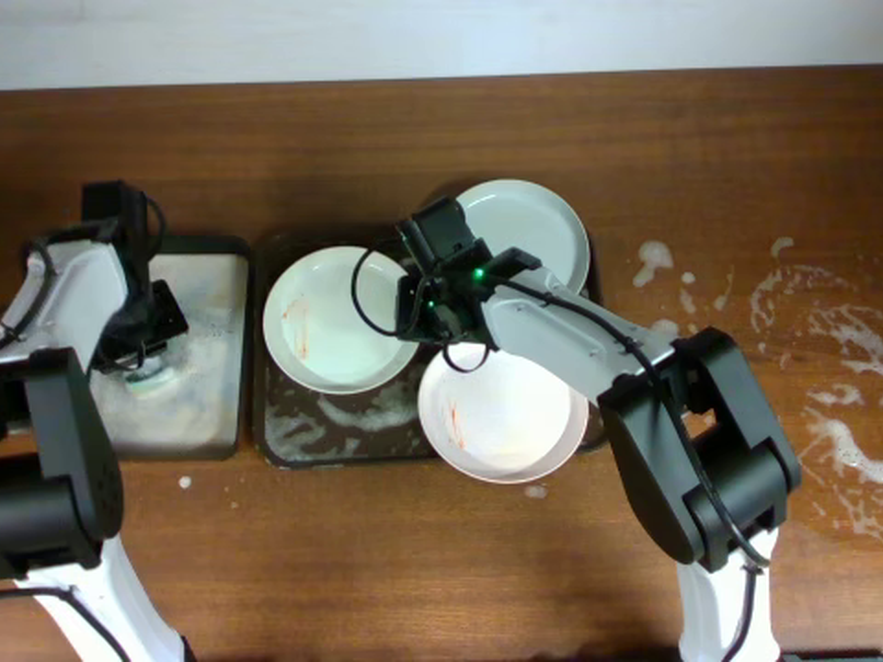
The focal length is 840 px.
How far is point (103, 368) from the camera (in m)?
0.839
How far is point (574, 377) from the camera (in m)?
0.600
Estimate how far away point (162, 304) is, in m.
0.870
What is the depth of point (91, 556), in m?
0.527
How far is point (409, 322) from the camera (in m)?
0.859
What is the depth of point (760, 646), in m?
0.638
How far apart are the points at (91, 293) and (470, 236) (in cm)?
32.2
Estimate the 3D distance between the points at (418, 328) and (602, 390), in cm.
33.3
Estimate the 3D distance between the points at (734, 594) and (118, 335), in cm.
58.5
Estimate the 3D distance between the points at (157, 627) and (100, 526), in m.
0.187
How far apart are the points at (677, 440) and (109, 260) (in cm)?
44.4
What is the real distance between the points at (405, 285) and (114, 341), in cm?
29.4
